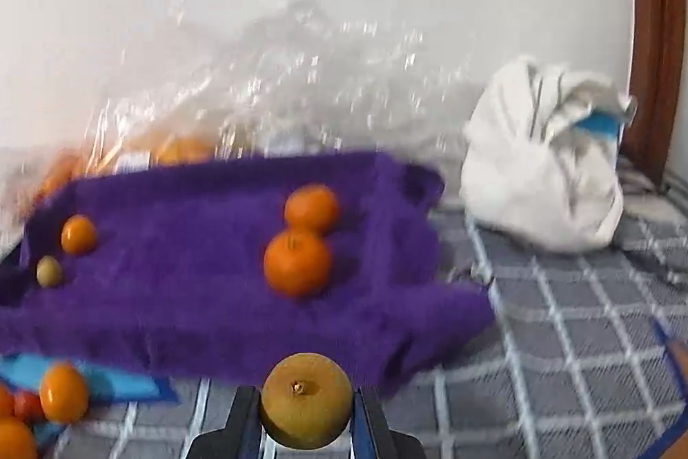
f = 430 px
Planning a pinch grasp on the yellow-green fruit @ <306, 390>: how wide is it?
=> 25 millimetres
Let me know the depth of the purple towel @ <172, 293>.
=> 291 millimetres
